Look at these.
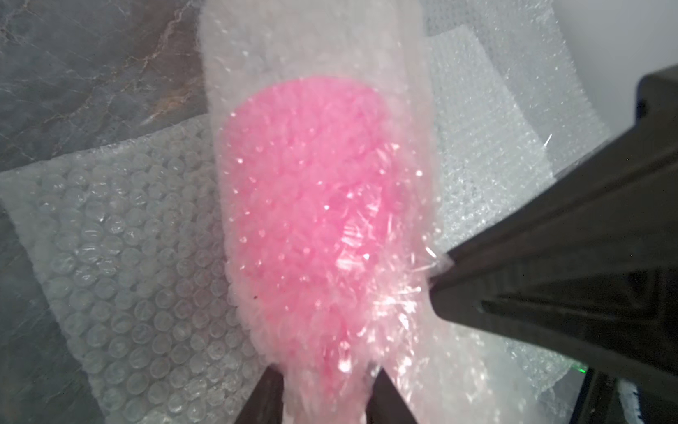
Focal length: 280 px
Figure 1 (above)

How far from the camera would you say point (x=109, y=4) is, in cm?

16.9 centimeters

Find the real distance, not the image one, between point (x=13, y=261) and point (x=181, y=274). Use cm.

7.4 centimeters

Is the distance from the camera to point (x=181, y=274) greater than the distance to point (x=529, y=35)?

No

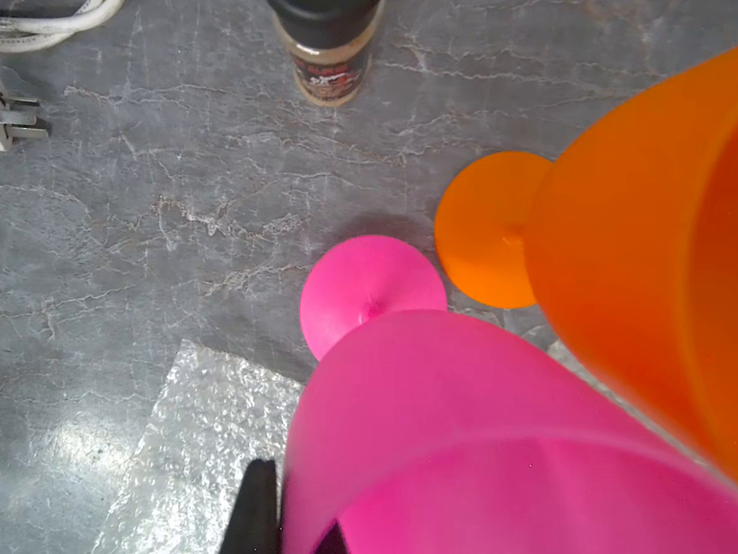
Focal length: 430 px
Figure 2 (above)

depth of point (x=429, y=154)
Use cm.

22.9 centimeters

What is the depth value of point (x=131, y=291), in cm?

22.0 centimeters

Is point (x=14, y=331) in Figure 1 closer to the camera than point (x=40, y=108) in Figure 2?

Yes

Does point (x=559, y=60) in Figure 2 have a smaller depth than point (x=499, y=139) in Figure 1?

Yes

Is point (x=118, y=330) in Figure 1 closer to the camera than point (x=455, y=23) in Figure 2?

Yes

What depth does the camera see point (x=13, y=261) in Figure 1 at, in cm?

12.2 centimeters

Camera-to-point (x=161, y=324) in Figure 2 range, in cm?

22.4 centimeters

